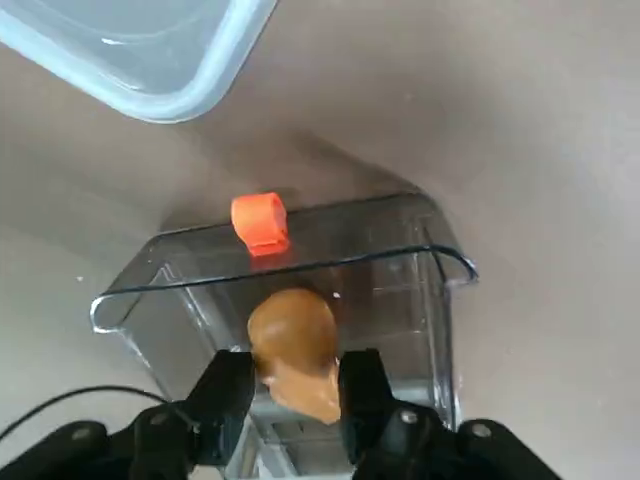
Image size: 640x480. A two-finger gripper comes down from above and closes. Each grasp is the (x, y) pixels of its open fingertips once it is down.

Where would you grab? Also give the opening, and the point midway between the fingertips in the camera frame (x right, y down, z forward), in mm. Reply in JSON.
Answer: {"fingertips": [[83, 282], [211, 291]], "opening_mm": 59, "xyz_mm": [-79, 19, 174]}

